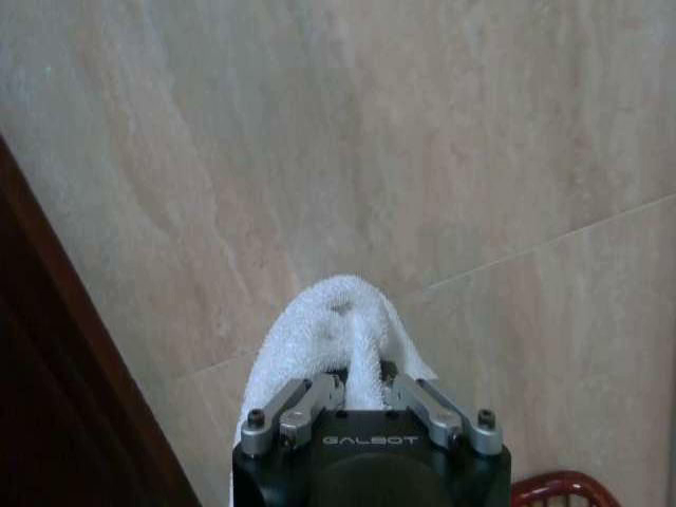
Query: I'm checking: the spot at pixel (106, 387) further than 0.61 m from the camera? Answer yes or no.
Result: No.
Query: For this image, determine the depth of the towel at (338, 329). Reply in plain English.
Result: That's 0.174 m.
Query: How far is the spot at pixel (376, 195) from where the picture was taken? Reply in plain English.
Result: That's 0.279 m.
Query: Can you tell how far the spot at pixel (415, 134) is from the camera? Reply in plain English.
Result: I'd say 0.264 m.
